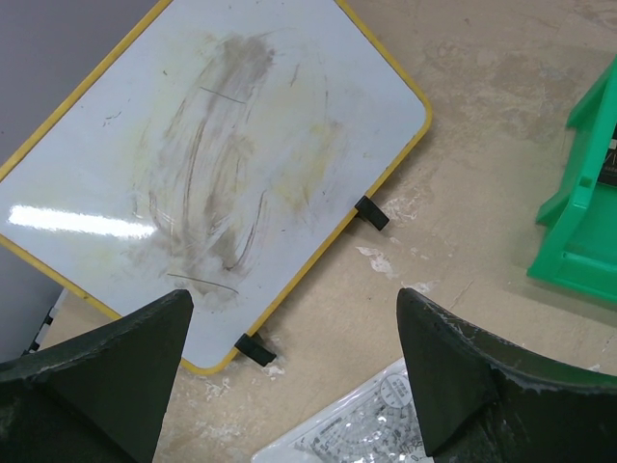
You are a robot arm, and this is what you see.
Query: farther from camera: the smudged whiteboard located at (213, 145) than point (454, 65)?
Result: no
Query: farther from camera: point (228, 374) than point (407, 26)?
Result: no
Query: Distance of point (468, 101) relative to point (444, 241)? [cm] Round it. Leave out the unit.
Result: 14
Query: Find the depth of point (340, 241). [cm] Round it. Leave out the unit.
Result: 34
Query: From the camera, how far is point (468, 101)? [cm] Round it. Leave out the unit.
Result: 35
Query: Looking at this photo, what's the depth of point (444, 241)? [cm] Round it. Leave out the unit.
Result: 32
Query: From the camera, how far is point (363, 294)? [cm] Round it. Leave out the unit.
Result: 32
